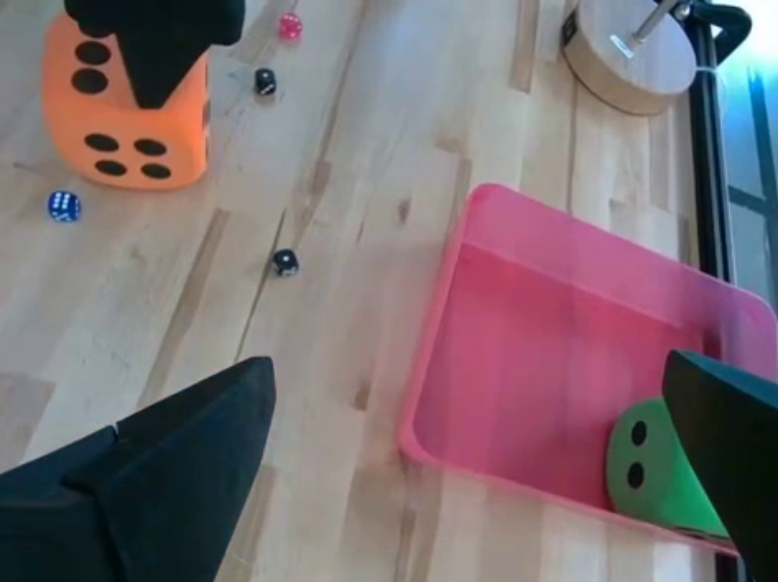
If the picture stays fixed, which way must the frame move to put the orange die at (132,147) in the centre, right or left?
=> Left
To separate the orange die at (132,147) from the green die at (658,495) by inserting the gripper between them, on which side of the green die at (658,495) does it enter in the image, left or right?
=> Left
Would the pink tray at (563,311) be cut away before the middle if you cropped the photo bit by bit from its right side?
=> Yes
